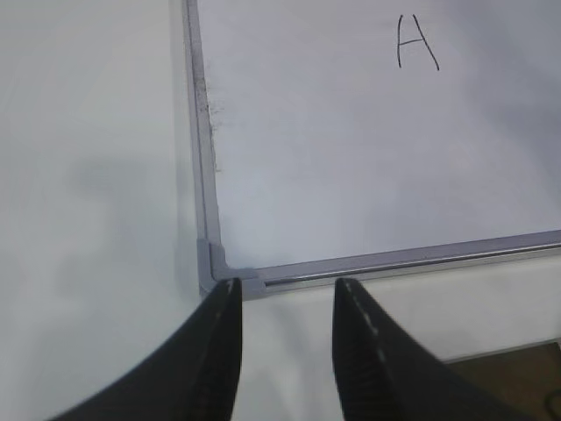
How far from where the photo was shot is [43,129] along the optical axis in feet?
1.330

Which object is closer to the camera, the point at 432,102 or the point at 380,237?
the point at 380,237

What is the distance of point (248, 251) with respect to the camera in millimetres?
342

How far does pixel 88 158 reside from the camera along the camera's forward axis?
390 millimetres

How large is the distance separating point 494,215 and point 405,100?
0.146 metres

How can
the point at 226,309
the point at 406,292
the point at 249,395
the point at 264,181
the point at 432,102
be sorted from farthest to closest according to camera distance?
1. the point at 432,102
2. the point at 264,181
3. the point at 406,292
4. the point at 249,395
5. the point at 226,309

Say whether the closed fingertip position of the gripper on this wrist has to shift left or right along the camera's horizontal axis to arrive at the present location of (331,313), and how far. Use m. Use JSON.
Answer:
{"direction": "right", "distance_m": 0.036}

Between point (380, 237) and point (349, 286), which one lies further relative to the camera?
point (380, 237)

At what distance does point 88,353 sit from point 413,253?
250 millimetres

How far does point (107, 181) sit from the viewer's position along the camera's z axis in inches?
14.83

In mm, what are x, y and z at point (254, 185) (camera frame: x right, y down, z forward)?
(-23, -9, 377)

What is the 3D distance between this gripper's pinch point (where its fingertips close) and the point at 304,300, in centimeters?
21.0

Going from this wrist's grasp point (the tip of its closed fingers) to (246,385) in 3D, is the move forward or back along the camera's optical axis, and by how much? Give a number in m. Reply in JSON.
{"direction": "forward", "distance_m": 0.170}

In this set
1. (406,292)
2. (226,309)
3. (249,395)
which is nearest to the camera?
(226,309)

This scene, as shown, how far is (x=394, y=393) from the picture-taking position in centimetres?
6.7

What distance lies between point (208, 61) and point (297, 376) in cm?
32.8

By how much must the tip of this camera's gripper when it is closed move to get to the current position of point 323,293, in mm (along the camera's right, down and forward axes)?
(31, 43, 208)

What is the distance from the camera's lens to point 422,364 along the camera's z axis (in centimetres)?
7.6

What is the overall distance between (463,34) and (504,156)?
0.180m

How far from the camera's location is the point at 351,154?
0.400 m

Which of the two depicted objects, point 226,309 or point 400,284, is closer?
point 226,309

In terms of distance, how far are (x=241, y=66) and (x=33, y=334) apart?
31.2 cm

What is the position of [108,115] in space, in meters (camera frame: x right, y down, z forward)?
(-0.166, -0.077, 0.419)

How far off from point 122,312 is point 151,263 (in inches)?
1.62

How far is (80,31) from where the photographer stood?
486 mm

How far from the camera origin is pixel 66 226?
35.1 cm

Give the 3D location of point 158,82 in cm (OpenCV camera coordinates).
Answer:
(-12.6, -11.5, 44.5)
